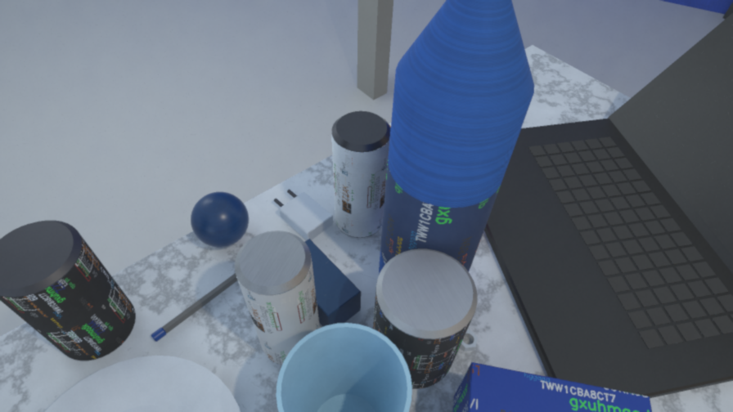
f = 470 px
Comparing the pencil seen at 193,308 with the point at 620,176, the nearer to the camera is the pencil seen at 193,308.
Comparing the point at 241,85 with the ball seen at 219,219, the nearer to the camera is the ball seen at 219,219.
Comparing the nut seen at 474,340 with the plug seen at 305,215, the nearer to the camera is the nut.
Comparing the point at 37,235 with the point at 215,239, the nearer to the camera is the point at 37,235.
